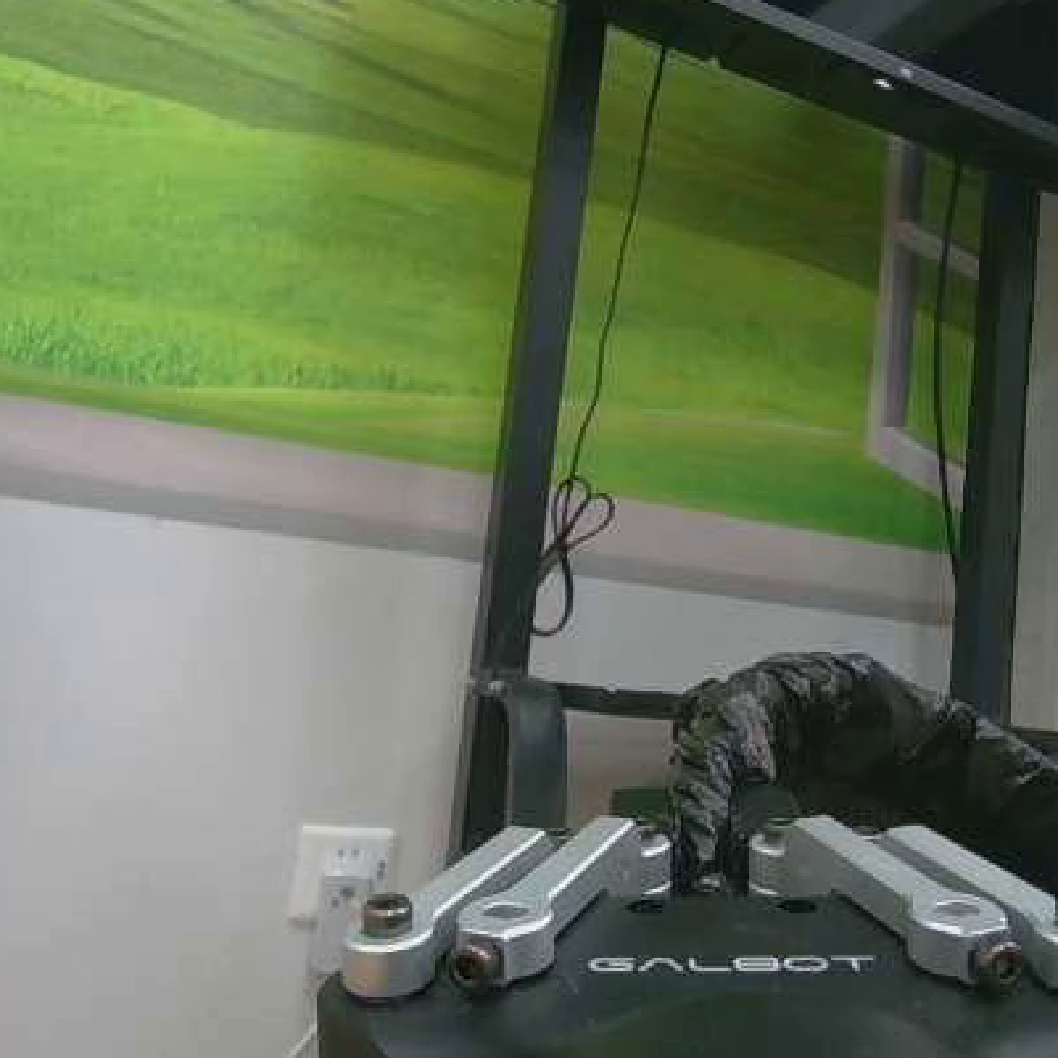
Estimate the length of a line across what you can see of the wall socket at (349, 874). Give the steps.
Actual size: about 8.2 cm
Edge pixels: (294, 874), (389, 874)
Size in the image = 389 - 294 = 95 px
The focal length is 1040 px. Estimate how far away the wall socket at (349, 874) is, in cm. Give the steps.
Distance from the camera = focal length * actual size / size in the image = 1040 * 8.2 / 95 = 89.8 cm
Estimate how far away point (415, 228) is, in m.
0.996
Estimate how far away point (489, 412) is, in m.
1.011
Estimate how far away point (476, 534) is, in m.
1.001
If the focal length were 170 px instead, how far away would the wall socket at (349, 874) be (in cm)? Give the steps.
Distance from the camera = focal length * actual size / size in the image = 170 * 8.2 / 95 = 14.7 cm
